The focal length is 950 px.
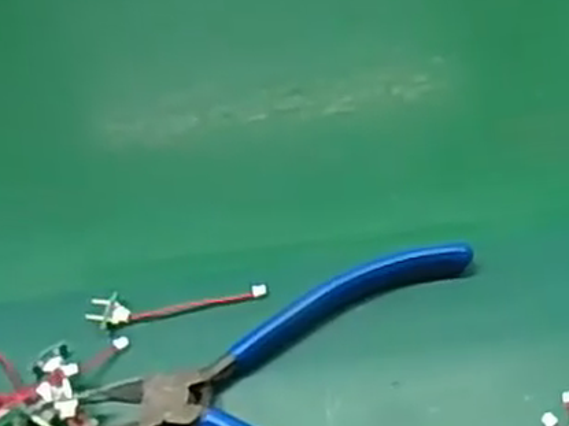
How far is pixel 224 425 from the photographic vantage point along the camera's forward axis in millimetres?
345

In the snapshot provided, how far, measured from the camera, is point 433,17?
961 mm

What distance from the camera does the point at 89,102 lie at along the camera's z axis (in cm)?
96.7

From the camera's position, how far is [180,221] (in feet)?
3.38

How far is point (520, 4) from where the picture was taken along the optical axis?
0.91 meters

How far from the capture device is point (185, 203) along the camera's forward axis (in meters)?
1.03

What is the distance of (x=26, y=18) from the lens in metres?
0.91

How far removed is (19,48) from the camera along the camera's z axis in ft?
3.02

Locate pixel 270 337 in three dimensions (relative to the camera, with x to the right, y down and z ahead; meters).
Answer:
(-0.004, 0.047, 0.366)

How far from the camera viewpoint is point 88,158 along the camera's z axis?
98.7 centimetres

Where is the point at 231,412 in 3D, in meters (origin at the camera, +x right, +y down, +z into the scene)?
(-0.018, 0.073, 0.353)

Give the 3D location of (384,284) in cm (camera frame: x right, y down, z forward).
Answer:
(3.9, 2.8, 37.0)

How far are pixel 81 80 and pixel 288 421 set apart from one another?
66.0 cm
